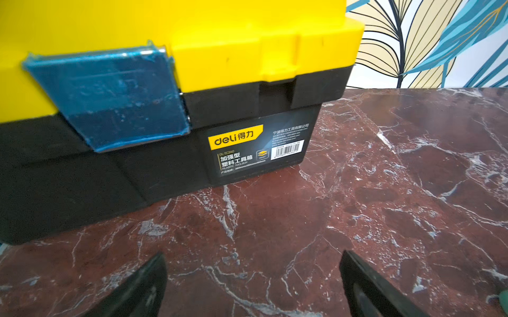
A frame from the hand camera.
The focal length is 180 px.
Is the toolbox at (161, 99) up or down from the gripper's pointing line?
Up
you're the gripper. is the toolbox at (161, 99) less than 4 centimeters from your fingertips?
No
